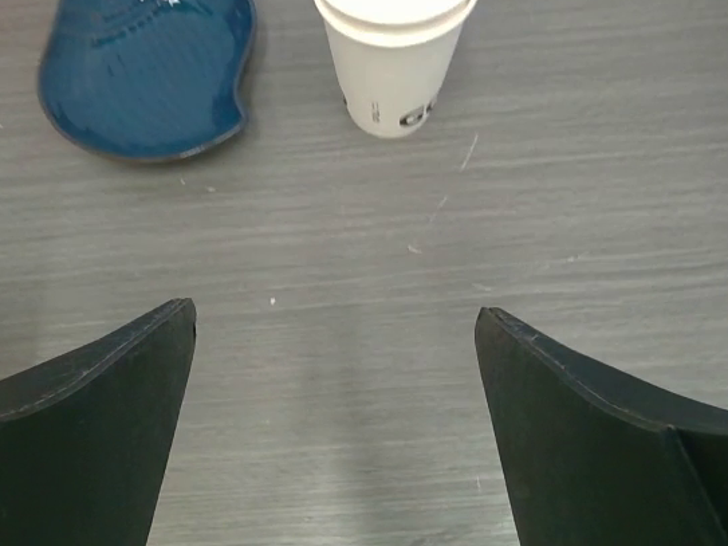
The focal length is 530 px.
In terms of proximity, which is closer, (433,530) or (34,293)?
(433,530)

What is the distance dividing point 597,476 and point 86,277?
33.6cm

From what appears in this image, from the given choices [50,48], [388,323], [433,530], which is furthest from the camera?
[50,48]

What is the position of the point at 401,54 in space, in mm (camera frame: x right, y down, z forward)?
(19, -111, 263)

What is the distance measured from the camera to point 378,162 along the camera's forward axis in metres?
0.36

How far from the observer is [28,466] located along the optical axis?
0.07 m

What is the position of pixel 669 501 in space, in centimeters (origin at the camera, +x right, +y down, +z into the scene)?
(3.7, 2.8, 6.6)

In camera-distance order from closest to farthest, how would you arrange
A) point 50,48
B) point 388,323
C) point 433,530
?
point 433,530
point 388,323
point 50,48

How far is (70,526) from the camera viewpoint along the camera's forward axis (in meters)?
0.08

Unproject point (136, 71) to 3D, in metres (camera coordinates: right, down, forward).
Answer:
(-0.163, -0.144, 0.364)

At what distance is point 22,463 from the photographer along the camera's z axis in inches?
2.76

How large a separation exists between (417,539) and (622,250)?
214mm

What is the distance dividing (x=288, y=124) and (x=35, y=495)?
12.78 inches

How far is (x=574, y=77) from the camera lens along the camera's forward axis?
0.37 meters

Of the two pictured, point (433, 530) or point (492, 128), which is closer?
point (433, 530)

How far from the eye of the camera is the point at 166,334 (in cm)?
12.7

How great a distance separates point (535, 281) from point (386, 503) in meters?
0.16

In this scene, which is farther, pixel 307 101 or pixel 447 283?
pixel 307 101

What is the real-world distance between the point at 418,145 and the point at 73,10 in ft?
0.89

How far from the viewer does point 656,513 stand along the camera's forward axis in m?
0.07

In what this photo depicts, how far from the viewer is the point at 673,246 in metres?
0.34

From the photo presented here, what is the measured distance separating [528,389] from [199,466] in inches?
9.67

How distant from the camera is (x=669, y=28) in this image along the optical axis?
38.5 cm
